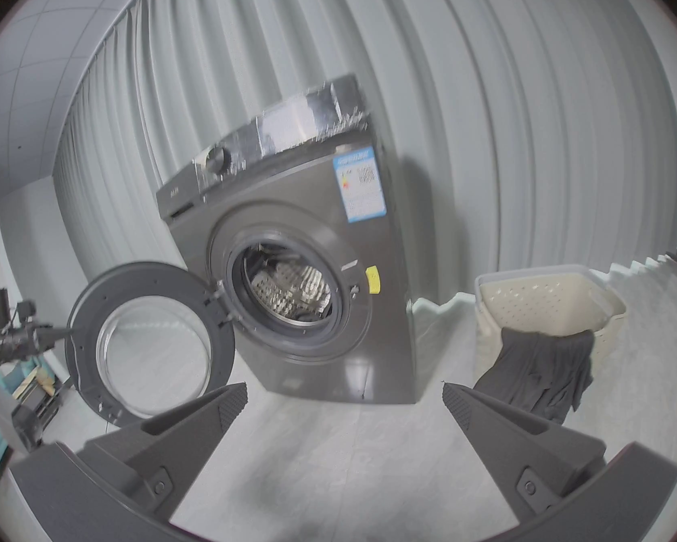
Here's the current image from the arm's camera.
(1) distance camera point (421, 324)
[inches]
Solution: Looks like 36.7 inches.
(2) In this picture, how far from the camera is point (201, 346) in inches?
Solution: About 19.7 inches.
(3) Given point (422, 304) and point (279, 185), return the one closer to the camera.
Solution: Closer: point (279, 185)
